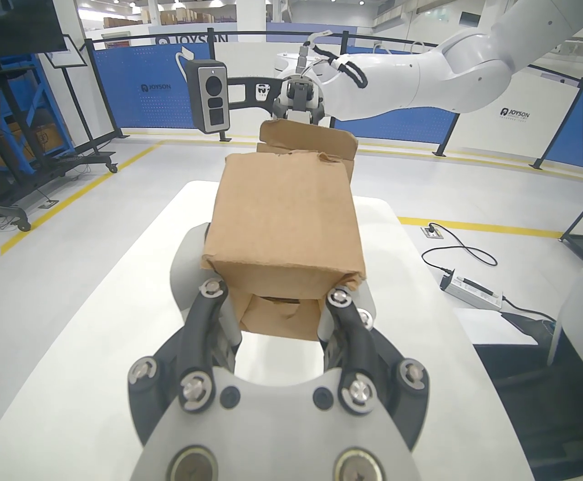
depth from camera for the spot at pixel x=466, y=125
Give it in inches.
around 102.9in
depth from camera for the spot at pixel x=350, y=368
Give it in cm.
around 6.5cm
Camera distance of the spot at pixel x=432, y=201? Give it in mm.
around 1870mm
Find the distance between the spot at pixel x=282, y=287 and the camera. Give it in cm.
around 10.1cm
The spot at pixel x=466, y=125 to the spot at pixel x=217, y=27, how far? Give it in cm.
around 326.2cm
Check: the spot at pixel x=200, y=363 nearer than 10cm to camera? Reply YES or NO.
YES
